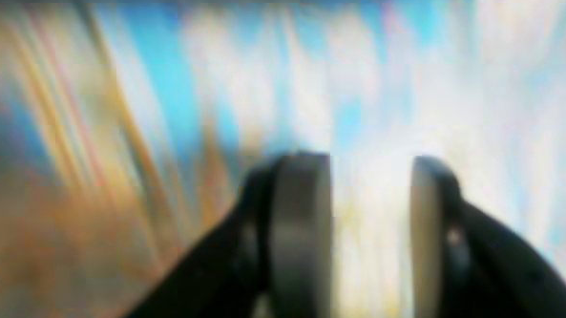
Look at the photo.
Determine whether pixel [191, 243] is located at a distance greater than 10 inches from the camera.
Answer: No.
Determine whether pixel [350, 23] is located at a distance greater than 14 inches from the camera.
Answer: No.
Determine whether pixel [78, 231] is located at a distance greater than 12 inches from the camera.
Answer: No.
Determine whether pixel [505, 24] is located at a distance greater than 8 inches from the camera.
Answer: No.
